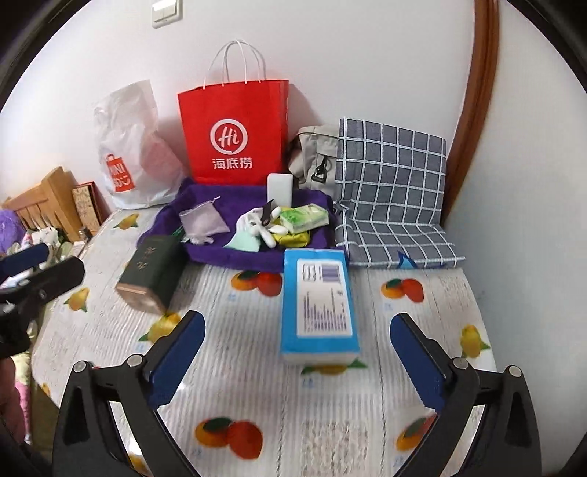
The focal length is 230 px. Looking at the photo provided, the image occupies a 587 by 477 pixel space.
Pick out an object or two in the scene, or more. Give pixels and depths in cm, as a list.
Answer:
- grey checked cloth (392, 191): 44.0 cm
- white block (280, 191): 45.3 cm
- blue tissue pack (317, 308): 26.4 cm
- grey bag (315, 158): 48.2 cm

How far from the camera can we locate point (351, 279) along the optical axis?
0.369 metres

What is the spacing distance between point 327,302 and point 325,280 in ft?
0.113

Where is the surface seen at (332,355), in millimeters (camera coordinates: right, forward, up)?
(39, 233, -119)

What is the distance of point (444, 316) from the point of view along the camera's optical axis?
0.317m

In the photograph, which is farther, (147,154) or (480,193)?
(480,193)

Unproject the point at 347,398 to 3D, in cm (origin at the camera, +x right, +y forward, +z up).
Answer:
(6.2, 23.4, -18.6)

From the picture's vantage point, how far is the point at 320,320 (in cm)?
25.3

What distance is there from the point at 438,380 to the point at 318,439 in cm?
22.6

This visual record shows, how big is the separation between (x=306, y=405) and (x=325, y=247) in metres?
0.249

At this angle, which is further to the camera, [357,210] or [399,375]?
[357,210]

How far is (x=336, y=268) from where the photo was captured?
31.0cm

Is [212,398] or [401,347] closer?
[401,347]

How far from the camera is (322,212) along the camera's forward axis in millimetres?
394

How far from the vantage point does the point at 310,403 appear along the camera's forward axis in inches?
9.04

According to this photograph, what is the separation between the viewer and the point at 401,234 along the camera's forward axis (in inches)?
17.32

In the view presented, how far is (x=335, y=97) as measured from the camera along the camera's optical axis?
462 mm

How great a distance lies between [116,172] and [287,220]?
17.11 inches
